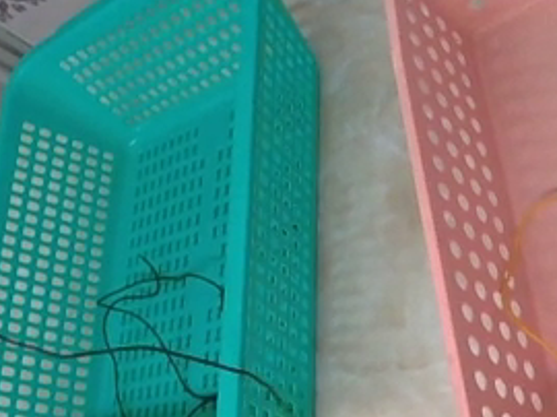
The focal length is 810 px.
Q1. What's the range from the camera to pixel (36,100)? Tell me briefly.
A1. Roughly 626 millimeters from the viewpoint.

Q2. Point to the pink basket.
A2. (440,203)

